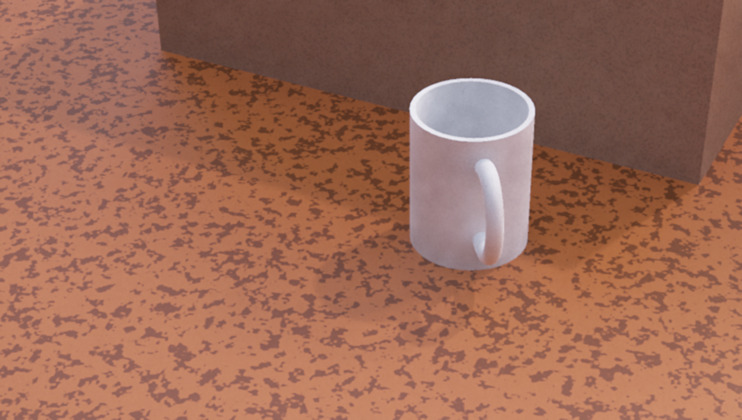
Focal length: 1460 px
closest between the spot at pixel (244,382) and the spot at pixel (236,31): the spot at pixel (244,382)
the mug at (470,172) to the spot at pixel (689,93) dist: 6.5 inches
the mug at (470,172)-the spot at pixel (332,86) closer to camera: the mug at (470,172)
camera range to the spot at pixel (405,150): 37.0 inches
point-to-point distance the spot at pixel (644,50)–the spot at pixel (332,86): 9.0 inches
lens-to-spot at pixel (348,311) distance: 31.6 inches
viewer distance to the spot at pixel (644,50): 34.3 inches
